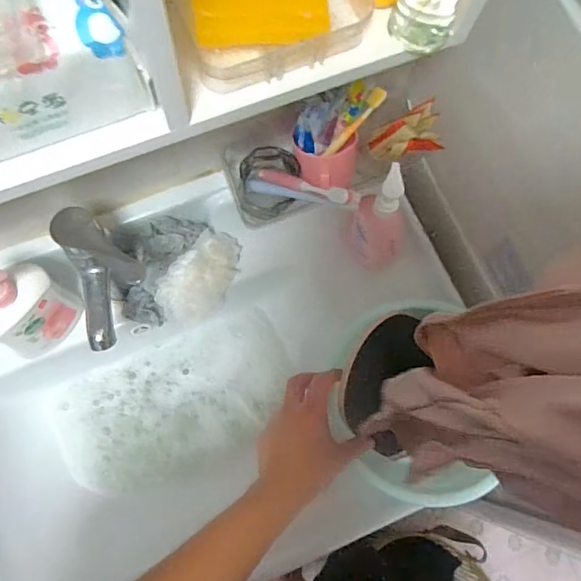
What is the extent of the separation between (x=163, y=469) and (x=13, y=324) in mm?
295

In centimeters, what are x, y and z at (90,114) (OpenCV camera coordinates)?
(-12.7, -11.1, 31.3)

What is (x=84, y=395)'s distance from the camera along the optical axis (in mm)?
707

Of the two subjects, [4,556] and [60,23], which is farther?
[4,556]

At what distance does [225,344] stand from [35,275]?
11.11 inches

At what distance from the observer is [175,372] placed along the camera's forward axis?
0.73 metres

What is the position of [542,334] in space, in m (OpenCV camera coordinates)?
(0.116, 0.020, 0.238)

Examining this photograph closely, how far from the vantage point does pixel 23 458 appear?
650 mm

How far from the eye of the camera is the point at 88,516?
0.66 metres

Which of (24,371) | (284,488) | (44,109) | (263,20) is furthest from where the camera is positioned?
(24,371)

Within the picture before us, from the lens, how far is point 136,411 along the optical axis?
2.357 ft

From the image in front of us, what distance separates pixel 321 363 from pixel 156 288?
25.6 cm

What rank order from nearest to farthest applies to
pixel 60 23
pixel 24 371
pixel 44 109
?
pixel 60 23, pixel 44 109, pixel 24 371

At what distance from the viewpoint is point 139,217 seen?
2.056 feet

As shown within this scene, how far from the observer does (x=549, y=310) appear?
23.3 cm

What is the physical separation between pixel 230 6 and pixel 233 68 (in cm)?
3.7

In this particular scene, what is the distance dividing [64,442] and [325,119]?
21.26 inches

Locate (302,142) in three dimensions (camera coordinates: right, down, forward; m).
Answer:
(0.013, -0.170, 0.579)

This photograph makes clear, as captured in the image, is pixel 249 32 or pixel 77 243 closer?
pixel 249 32

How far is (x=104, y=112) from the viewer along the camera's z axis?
31.9cm

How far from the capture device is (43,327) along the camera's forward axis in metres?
0.58

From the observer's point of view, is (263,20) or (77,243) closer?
(263,20)

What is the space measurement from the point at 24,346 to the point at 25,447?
15.8 cm
